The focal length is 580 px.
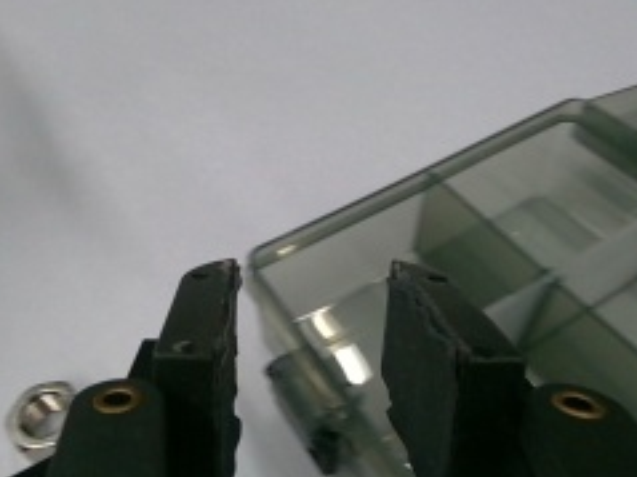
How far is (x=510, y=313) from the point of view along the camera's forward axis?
15.1 cm

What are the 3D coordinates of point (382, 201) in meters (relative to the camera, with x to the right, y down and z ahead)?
(0.018, -0.011, 0.176)

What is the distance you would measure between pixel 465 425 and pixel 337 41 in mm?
268

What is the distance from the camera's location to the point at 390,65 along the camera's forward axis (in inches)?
11.37

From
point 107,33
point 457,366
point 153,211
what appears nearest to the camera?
point 457,366

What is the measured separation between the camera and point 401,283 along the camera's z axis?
8.8 centimetres

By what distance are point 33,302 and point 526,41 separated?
0.256 m

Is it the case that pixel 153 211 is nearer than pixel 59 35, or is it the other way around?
pixel 153 211

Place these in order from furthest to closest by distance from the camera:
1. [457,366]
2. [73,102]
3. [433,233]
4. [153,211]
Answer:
[73,102], [153,211], [433,233], [457,366]

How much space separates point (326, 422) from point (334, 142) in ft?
0.470

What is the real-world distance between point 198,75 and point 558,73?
169 mm

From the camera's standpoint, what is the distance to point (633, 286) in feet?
0.654

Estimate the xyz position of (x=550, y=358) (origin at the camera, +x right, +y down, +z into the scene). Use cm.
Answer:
(6.5, 3.4, 17.1)

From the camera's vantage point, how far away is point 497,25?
0.309 metres

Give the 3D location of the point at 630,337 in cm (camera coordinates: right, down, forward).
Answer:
(9.5, 3.1, 18.8)

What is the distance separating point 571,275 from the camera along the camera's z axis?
0.159m

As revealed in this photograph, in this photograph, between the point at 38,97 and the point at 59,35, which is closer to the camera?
the point at 38,97

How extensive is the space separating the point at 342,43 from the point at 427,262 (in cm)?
14.9

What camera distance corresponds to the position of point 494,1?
32.5 cm

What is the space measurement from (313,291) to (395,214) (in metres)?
0.035

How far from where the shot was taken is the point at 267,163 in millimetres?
244

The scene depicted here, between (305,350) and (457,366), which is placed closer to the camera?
(457,366)

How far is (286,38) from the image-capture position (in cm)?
30.8
